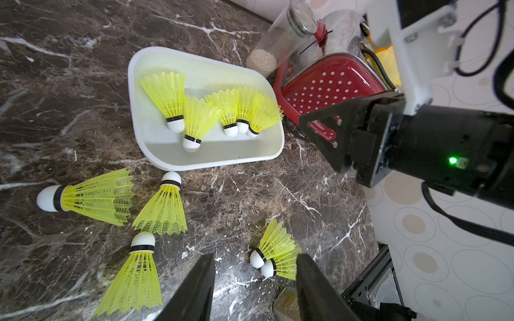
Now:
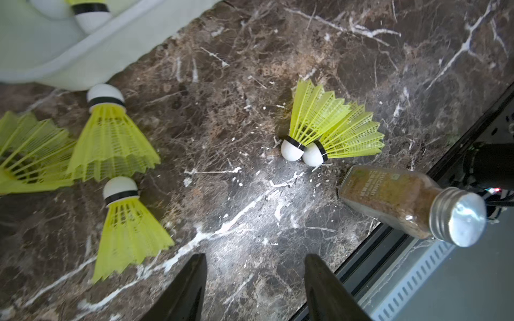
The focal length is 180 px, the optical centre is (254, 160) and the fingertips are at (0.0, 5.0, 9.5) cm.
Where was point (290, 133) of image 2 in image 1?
[259, 247]
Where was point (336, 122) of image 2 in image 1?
[286, 251]
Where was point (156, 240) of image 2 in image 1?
[156, 294]
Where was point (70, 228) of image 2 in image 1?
[77, 258]
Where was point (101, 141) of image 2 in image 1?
[162, 208]
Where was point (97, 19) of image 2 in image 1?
[193, 145]
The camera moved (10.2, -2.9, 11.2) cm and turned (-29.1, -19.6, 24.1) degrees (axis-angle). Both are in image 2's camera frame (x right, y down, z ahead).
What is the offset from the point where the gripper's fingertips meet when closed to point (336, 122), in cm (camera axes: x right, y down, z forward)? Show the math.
Match in image 1: (286, 251)
Lens distortion: small, but non-square pixels can throw off triangulation
Depth by eye ≈ 19.1 cm
Right of the camera ≈ 8.7 cm
Down from the camera ≈ -3.8 cm
From the fingertips = (right, down, depth) − fingertips = (8.7, -3.8, 19.1) − (0.0, 5.0, 9.5) = (8.7, -8.8, 9.6) cm
Between the fingers? no
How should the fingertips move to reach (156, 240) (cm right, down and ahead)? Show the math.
Match in image 1: (156, 294)
Lens distortion: small
With the camera's turn undone = (156, 294) rotated by (29.1, 19.6, -24.1) degrees = (266, 190)
Shift in x = 266 − 156 = 110 px
Pixels from centre = 266 − 254 = 12 px
Depth = (focal length × move right − pixels from centre × move ahead) ÷ shift = (180 × 10.2 − 12 × 11.2) ÷ 110 = (1836 − 134.4) ÷ 110 = 1701.6 ÷ 110 = 15.5 cm
Right of the camera ≈ -8.5 cm
Down from the camera ≈ 6.5 cm
From the fingertips = (right, down, depth) − fingertips = (-8.5, 6.5, 15.5) − (0.0, 5.0, 9.5) = (-8.5, 1.5, 6.0) cm
Between the fingers? no
